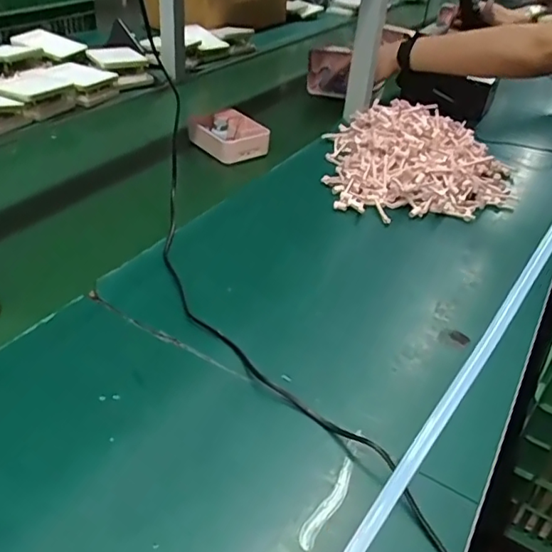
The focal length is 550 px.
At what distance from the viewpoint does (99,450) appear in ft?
1.458

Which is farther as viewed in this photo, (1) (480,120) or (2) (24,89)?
(1) (480,120)

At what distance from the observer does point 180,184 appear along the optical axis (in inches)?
38.68

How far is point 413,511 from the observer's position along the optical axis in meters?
0.425

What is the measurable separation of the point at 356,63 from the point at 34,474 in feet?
2.790

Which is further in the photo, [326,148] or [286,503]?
[326,148]

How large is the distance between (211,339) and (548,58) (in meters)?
0.754

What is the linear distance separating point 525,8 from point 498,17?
928mm

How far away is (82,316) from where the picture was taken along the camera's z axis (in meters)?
0.574

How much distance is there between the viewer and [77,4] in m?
1.538

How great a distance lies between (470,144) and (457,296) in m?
0.373

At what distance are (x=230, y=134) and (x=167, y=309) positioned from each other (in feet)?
1.520

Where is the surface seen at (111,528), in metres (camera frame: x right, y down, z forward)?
(-0.119, 0.182, 0.395)

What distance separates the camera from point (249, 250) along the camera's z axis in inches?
27.04

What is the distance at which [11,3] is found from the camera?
1626 millimetres

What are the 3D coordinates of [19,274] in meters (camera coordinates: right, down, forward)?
(-0.460, -0.003, 0.982)

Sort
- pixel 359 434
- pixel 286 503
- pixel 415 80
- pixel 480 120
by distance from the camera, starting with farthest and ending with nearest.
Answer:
pixel 480 120 > pixel 415 80 > pixel 359 434 > pixel 286 503

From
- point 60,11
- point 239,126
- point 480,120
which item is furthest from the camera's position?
point 60,11

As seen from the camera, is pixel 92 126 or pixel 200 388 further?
pixel 92 126

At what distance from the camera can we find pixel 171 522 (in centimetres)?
40.5

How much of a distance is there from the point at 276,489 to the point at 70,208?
712 millimetres

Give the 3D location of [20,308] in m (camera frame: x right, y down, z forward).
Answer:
(-0.462, 0.058, 0.988)

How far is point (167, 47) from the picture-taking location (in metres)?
1.214
